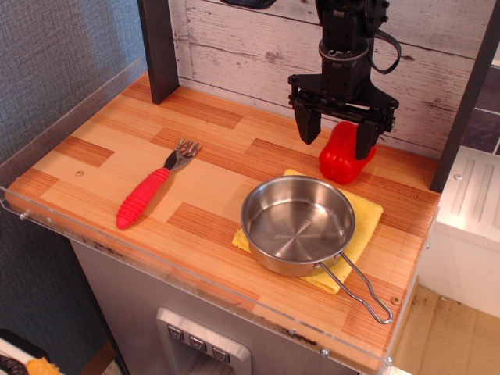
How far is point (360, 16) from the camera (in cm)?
35.9
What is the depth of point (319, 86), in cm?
43.0
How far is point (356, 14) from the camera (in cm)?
35.6
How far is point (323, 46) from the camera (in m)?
0.392
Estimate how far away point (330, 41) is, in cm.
38.1
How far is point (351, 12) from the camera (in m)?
0.359
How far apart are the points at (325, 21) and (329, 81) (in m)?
0.054
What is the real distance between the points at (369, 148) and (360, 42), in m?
0.098
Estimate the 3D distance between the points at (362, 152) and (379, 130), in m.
0.027
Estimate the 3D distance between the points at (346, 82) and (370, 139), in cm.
5.8
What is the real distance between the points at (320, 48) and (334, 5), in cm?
3.6
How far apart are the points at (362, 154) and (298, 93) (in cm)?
8.3
